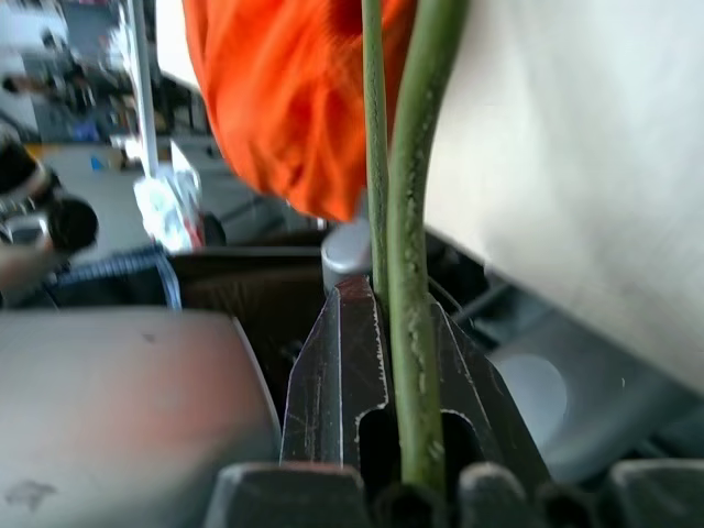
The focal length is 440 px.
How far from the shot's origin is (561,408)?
255mm

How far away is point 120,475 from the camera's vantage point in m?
0.207

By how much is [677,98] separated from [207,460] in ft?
0.808

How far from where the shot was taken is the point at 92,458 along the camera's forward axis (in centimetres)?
20.8

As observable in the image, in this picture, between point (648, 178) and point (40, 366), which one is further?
point (40, 366)

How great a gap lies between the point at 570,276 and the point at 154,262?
752 millimetres

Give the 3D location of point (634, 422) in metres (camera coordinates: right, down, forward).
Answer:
(0.162, 0.090, 0.245)

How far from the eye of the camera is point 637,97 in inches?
5.06

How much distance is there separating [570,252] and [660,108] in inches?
2.33

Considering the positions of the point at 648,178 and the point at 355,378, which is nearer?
the point at 355,378

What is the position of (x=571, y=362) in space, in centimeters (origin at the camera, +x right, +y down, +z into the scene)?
(13.7, 6.1, 26.5)

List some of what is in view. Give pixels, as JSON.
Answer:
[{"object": "wire", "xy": [418, 220]}]

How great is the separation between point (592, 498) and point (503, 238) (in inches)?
5.91

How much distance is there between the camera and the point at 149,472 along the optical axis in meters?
0.212

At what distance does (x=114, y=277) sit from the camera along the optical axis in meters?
0.750

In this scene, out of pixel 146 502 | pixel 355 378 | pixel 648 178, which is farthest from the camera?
pixel 146 502

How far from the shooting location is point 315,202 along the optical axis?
0.742ft

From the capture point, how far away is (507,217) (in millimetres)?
184
